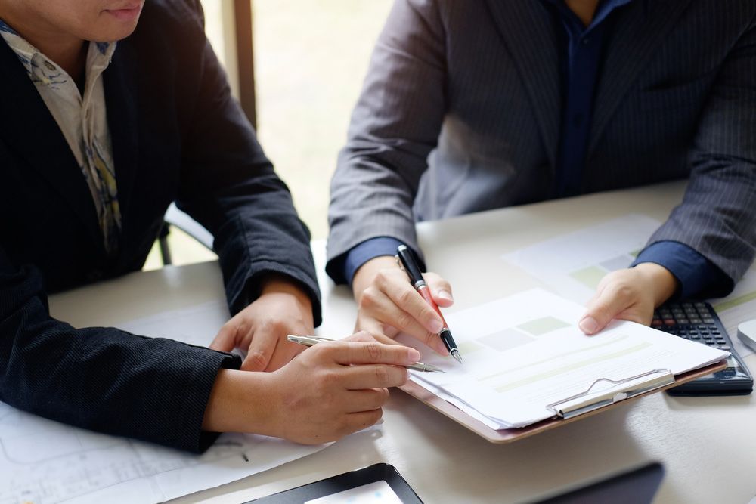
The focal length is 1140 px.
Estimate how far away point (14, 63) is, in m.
1.114
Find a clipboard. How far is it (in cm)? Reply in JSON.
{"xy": [565, 405], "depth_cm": 95.6}
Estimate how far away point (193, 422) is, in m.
0.984
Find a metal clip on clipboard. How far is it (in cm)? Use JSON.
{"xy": [611, 395], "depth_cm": 96.7}
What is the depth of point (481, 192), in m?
1.571
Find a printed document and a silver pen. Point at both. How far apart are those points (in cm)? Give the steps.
Printed document: at (546, 359), depth ~ 104.4 cm
Silver pen: at (319, 338), depth ~ 106.9 cm
Gap across the image ~ 21.1 cm
Depth gap = 106.9 - 104.4 = 2.5 cm
Distance = sqrt(gap across the image**2 + depth gap**2) = sqrt(21.1**2 + 2.5**2) = 21.2 cm
